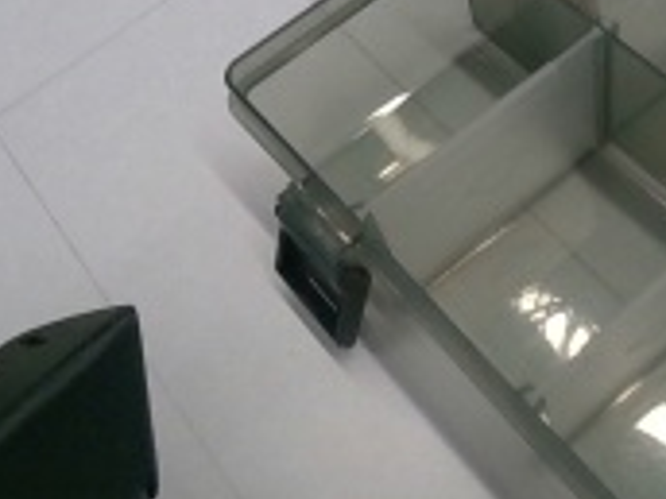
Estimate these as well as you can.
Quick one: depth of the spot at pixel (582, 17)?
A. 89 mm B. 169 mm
B.
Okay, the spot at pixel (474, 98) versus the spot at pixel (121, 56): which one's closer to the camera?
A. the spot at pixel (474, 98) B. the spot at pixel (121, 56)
A.
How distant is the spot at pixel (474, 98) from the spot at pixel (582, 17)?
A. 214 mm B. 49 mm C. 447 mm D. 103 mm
B.
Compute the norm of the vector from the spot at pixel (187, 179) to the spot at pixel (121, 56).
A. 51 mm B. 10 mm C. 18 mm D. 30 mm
A.
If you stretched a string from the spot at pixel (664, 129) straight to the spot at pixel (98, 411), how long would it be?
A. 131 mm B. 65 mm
A.
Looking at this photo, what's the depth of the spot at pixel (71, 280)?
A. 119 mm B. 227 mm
B.
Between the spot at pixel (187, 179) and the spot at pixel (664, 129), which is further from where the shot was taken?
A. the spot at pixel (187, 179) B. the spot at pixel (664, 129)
A.
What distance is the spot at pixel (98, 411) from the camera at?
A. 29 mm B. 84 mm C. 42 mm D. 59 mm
B.
